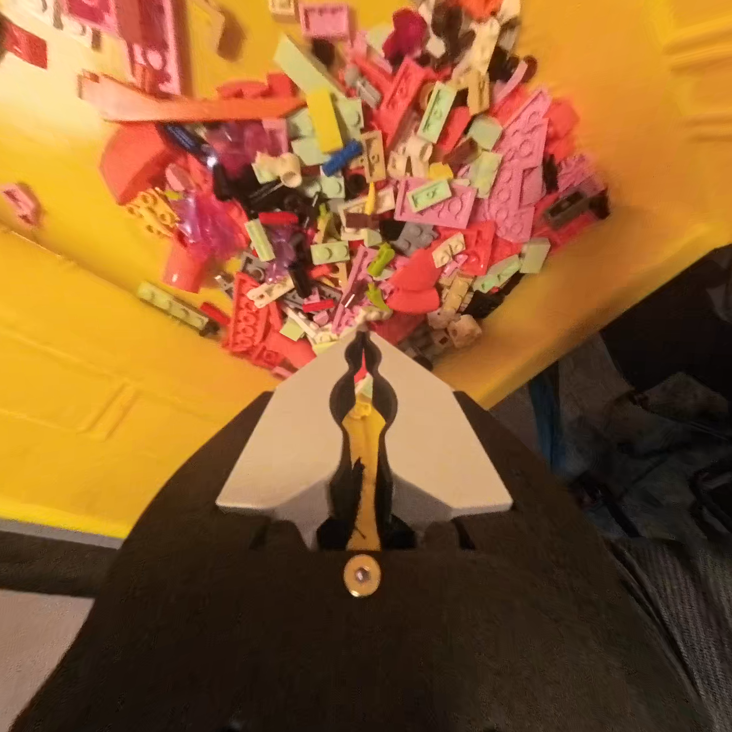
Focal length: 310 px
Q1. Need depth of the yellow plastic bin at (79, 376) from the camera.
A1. The depth is 0.113 metres.

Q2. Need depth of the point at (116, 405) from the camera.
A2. The depth is 0.115 metres.

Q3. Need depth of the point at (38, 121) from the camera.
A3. The depth is 0.110 metres.

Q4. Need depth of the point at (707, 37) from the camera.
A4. The depth is 0.076 metres.

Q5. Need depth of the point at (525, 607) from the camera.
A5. The depth is 0.047 metres.

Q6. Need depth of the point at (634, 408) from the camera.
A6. The depth is 1.316 metres.

